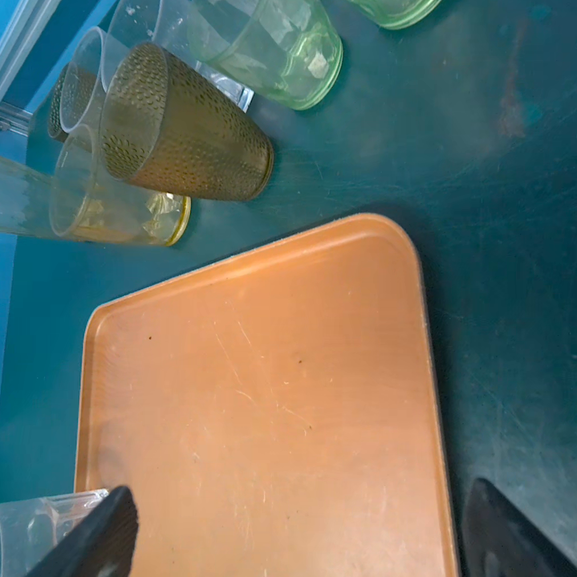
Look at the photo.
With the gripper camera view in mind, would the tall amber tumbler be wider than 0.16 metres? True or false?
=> false
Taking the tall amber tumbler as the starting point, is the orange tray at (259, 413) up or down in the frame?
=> down
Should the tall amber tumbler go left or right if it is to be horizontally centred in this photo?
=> right
